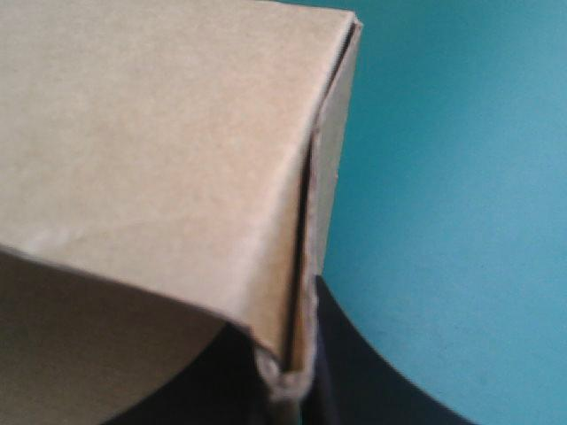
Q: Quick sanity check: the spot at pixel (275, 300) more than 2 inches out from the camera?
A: yes
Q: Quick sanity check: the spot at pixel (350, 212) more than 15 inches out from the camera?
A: no
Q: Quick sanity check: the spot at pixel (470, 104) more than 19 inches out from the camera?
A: no
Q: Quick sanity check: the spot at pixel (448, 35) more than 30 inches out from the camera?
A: no
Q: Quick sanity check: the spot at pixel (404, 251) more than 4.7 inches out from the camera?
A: yes
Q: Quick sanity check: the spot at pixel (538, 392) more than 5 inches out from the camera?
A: yes
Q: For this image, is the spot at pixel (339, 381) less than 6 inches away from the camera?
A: yes
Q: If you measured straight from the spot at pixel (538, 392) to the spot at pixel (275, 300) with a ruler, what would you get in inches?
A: around 7 inches
